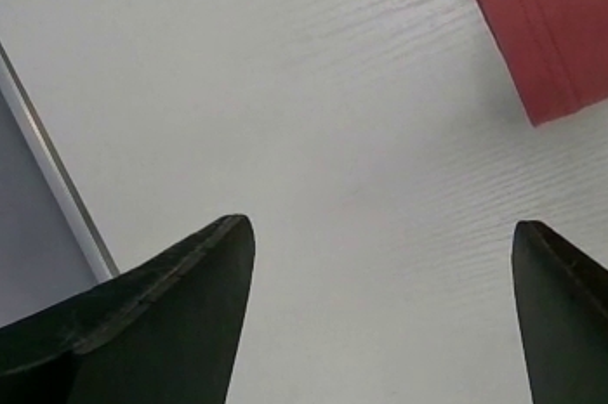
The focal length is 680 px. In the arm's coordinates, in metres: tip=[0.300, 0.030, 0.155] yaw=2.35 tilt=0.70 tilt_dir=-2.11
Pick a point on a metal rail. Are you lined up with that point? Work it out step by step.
Metal rail: at (14, 92)
Where the gripper would land if lowered straight down: (464, 128)
Offset right in the picture ≈ -0.236 m
Offset up in the picture ≈ 0.006 m
Picture right, in the arm's axes = (cos(yaw), sin(yaw)) = (cos(2.35), sin(2.35)) = (-0.703, 0.711)
Picture up, in the arm's axes = (-sin(yaw), cos(yaw)) = (-0.711, -0.703)
Move = offset right · picture right + offset up · picture up = -0.236 · (-0.703, 0.711) + 0.006 · (-0.711, -0.703) = (0.162, -0.172) m
New position = tip + move = (0.300, 0.030) + (0.162, -0.172) = (0.462, -0.142) m
Length of the move = √(0.162² + (-0.172)²) = 0.236 m
Lined up (within 0.02 m)? 0.236 ≥ 0.02, so no
